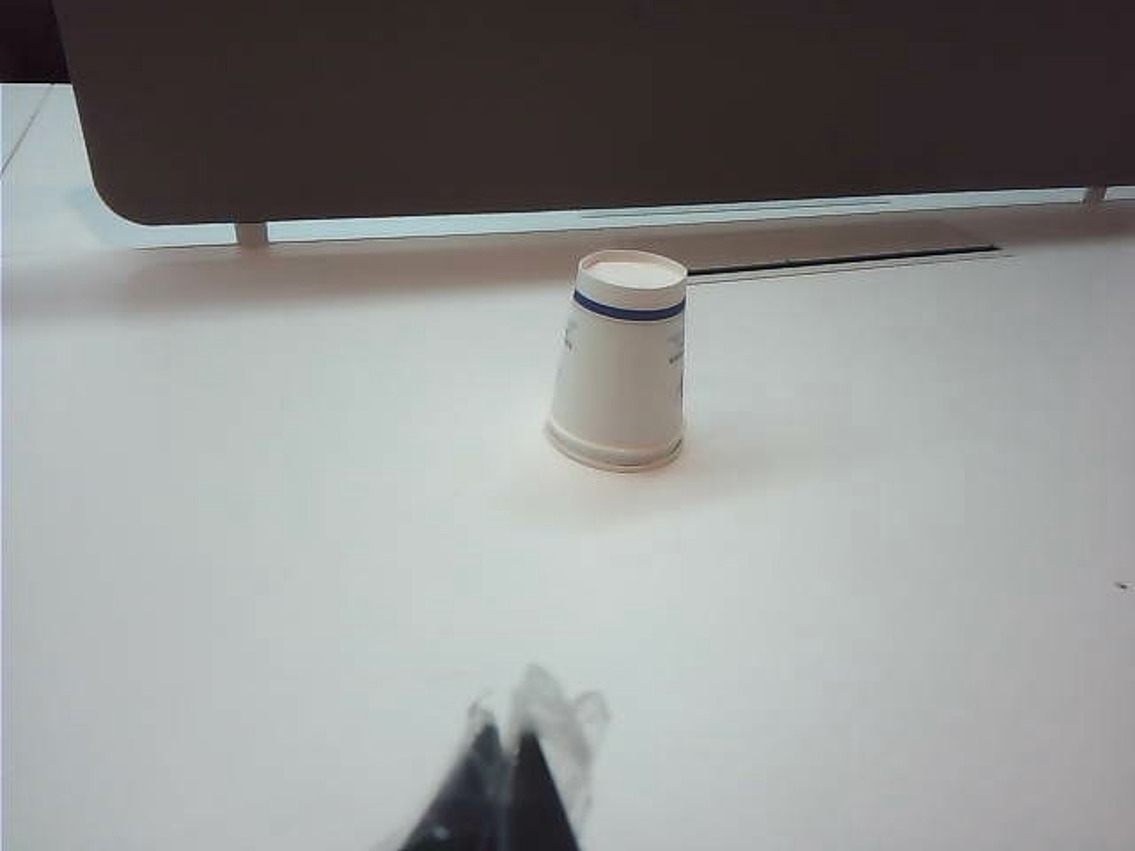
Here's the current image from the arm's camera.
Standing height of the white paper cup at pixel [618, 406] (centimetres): 9.7
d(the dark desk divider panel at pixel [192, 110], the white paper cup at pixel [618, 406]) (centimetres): 39.9
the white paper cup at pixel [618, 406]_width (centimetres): 6.0
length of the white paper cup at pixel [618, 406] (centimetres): 11.0
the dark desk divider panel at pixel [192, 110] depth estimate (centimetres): 56.9
